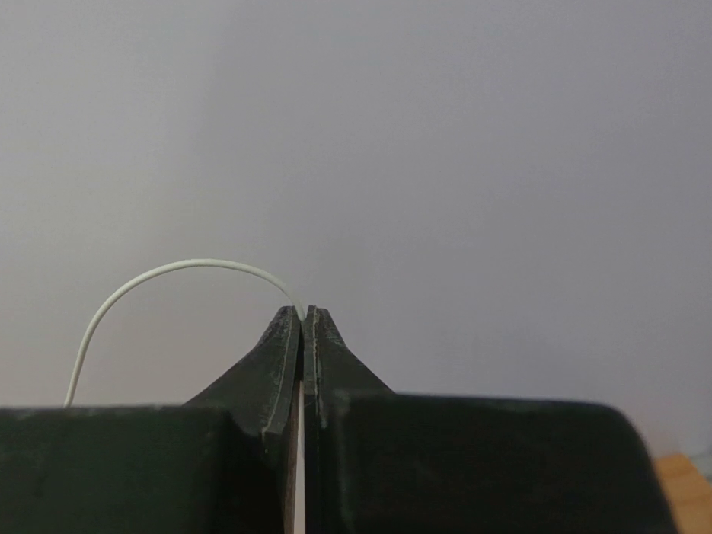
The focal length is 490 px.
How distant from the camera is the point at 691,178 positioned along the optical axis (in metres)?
0.39

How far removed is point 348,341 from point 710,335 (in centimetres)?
33.8

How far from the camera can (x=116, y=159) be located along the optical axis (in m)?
0.31

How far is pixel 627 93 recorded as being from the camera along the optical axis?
0.34m

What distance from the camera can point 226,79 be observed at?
0.971ft

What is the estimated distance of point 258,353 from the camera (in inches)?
4.09

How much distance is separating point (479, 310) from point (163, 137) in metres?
0.28

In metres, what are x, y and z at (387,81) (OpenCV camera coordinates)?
(0.019, -0.118, 0.314)

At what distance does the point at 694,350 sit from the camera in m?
0.50

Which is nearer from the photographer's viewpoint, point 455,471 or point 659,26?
point 455,471

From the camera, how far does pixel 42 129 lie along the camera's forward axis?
290mm

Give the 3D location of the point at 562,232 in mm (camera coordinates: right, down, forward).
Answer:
(158, -27, 399)

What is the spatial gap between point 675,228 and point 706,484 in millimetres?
310

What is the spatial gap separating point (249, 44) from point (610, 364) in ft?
1.40

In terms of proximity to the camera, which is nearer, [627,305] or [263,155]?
[263,155]

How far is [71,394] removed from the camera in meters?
0.40

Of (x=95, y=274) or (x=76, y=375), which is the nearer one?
(x=95, y=274)

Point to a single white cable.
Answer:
[163,270]
